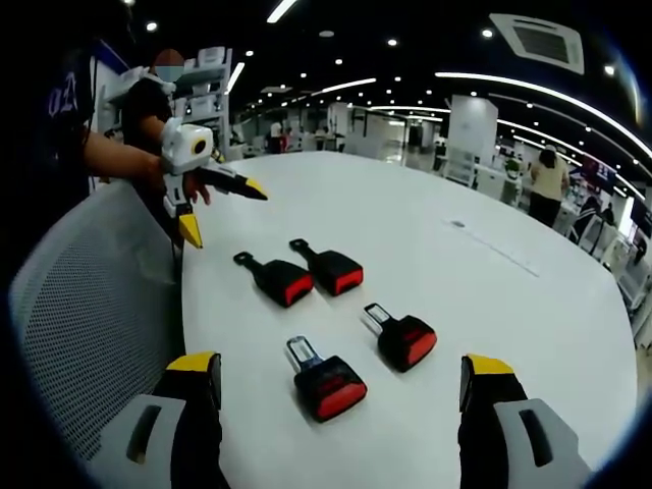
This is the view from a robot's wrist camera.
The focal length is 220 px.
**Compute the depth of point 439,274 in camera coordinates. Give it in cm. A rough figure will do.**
32 cm or so.

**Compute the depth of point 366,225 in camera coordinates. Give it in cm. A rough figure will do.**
47 cm or so.

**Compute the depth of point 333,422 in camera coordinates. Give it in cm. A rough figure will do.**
15 cm or so.

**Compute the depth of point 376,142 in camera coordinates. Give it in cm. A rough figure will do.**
175 cm or so.

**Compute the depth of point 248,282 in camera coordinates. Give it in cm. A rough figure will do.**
30 cm or so.

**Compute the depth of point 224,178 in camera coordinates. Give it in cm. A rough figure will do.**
29 cm or so.

